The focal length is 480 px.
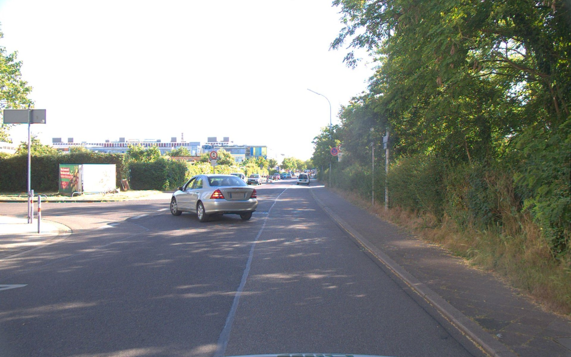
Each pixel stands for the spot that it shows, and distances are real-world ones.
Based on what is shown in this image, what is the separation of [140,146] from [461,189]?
50.7 metres

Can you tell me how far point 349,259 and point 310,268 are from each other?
1028mm

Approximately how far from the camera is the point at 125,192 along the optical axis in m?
30.1

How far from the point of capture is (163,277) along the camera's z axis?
681 centimetres

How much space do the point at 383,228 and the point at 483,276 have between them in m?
5.49

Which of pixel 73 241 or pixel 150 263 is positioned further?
pixel 73 241

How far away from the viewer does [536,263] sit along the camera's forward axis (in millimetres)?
6214

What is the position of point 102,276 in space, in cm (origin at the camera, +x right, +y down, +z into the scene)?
(-270, 138, 690)

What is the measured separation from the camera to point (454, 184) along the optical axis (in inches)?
434

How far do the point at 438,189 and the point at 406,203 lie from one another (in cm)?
279

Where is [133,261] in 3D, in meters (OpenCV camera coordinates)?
(-2.63, 1.37, 8.07)

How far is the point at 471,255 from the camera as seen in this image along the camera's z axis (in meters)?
8.12

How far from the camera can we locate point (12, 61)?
2830 centimetres

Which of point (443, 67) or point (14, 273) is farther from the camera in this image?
point (14, 273)

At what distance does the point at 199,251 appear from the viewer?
906cm

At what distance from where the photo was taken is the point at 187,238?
10717mm

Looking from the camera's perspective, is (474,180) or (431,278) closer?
(431,278)

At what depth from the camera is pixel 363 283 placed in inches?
261

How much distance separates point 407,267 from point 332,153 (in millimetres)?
36469

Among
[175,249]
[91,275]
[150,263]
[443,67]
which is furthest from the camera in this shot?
[175,249]

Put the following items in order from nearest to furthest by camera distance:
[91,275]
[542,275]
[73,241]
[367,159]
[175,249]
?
[542,275] < [91,275] < [175,249] < [73,241] < [367,159]

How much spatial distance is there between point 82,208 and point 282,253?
13666 mm

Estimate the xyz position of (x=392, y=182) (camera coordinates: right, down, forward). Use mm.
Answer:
(3454, 227, 16271)
